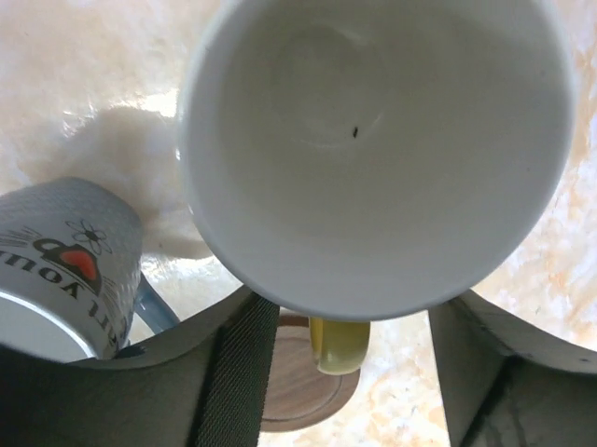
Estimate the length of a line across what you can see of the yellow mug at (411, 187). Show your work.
Actual size ≈ 7.4 cm
Opposite edges: (184, 187), (555, 187)
Size in pixels = 555 - 184 = 371 px
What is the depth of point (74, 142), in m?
0.161
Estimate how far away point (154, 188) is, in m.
0.176
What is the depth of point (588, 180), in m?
0.216
